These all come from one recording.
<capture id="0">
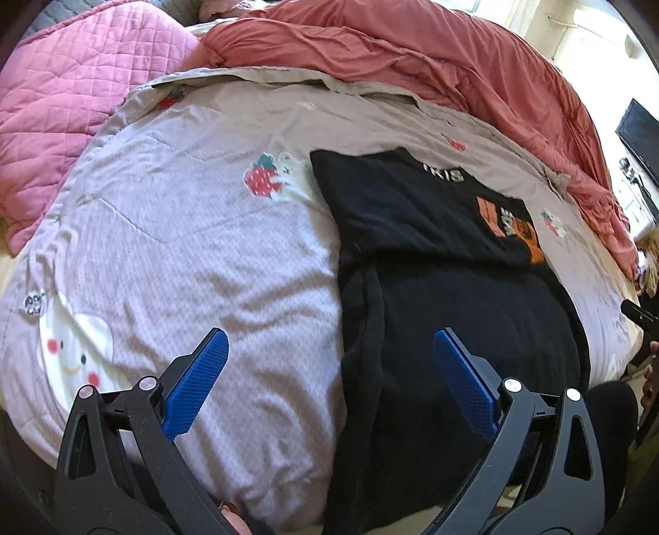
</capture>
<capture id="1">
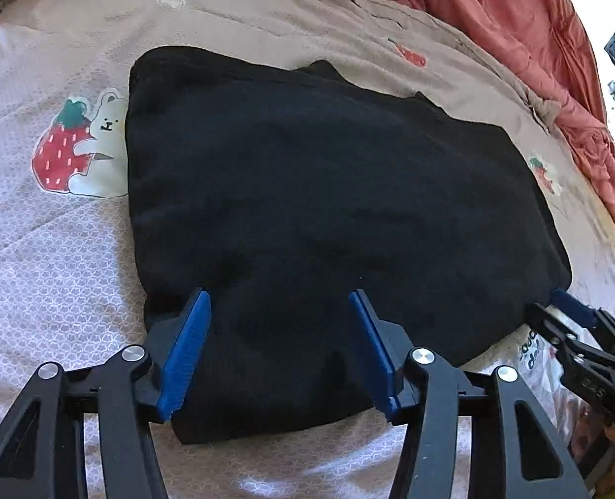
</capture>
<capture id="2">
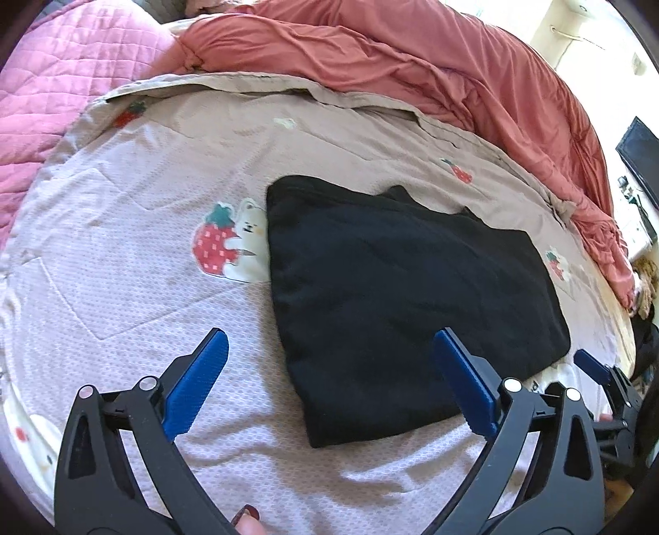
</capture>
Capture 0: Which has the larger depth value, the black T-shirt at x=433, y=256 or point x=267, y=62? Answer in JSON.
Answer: {"result": "point x=267, y=62"}
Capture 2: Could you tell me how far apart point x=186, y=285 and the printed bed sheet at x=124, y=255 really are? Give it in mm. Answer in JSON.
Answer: {"result_mm": 71}
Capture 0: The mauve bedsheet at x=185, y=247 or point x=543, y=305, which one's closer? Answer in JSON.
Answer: {"result": "mauve bedsheet at x=185, y=247"}
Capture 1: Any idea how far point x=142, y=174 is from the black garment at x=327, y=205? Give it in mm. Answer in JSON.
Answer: {"result_mm": 92}
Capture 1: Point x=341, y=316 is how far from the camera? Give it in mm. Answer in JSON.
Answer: {"result_mm": 129}
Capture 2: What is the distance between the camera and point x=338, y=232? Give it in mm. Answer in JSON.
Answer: {"result_mm": 208}
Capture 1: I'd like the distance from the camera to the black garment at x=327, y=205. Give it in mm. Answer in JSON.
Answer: {"result_mm": 148}
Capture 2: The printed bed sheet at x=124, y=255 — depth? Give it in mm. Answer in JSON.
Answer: {"result_mm": 167}
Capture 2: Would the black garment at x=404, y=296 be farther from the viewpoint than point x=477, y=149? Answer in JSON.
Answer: {"result": false}
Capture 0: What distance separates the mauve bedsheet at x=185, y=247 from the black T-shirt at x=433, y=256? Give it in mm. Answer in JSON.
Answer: {"result_mm": 231}
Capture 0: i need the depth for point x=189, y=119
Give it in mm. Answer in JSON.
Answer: {"result_mm": 306}
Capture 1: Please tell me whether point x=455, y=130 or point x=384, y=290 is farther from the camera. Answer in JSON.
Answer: {"result": "point x=455, y=130"}
